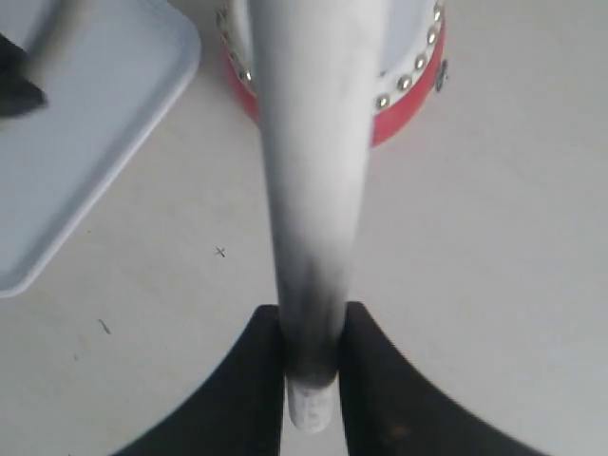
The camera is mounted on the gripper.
At what distance from the camera does the surface at <220, 336> appear in inches? No need to be exact.

14 inches

What's the 3D distance the surface at <60, 332> to the surface at <439, 241> in inches? No need to be exact.

12 inches

Estimate the true distance between the surface at <279, 346> and the surface at <589, 312>. Report lengths in inches. No need to be exact.

12 inches

For the log: distance between the surface at <142, 324> and the surface at <519, 46> in inches? No need to be exact.

14 inches

Of the two, the surface at <589, 312> and the surface at <279, 346>, which one is farther back?

the surface at <589, 312>

How far away from the viewer does the surface at <142, 324> sit in inches? No need to be exact.

14 inches

How far does the surface at <60, 332> lie from the point of view of this shot in inches? No need to be exact.

14 inches

